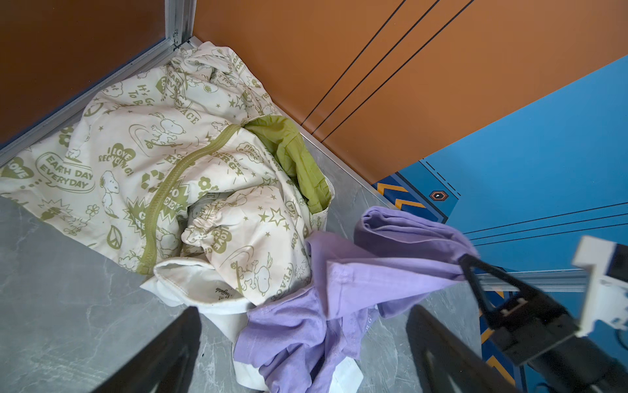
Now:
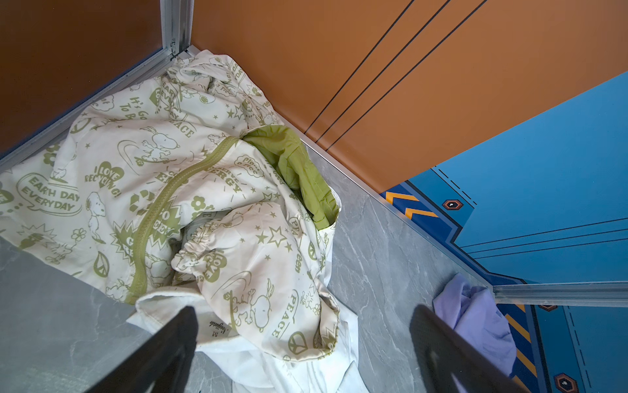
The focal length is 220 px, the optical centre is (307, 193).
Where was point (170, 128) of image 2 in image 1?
[177, 114]
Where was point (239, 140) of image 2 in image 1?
[241, 127]
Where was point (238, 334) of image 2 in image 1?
[244, 296]
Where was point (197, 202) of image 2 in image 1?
[204, 183]
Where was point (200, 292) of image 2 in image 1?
[209, 261]
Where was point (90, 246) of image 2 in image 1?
[103, 221]
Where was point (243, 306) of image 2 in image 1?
[248, 274]
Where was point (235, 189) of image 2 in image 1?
[238, 172]
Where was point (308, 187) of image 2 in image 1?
[304, 174]
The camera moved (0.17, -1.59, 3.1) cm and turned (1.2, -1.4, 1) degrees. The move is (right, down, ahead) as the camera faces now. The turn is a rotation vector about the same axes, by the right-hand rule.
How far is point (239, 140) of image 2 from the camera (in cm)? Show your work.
Match in image 1: (241, 127)
Lens distortion: small
With the camera's turn undone = (241, 127) rotated by (-1.2, 1.4, -1) degrees = (246, 134)
Shift in x = 246 − 239 = 7 px, too small to triangulate
Depth by eye ≈ 34.8 cm
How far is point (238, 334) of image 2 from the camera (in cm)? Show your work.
Match in image 1: (244, 296)
Lens distortion: small, but non-square pixels can throw off triangulation
Depth by eye ≈ 24.3 cm
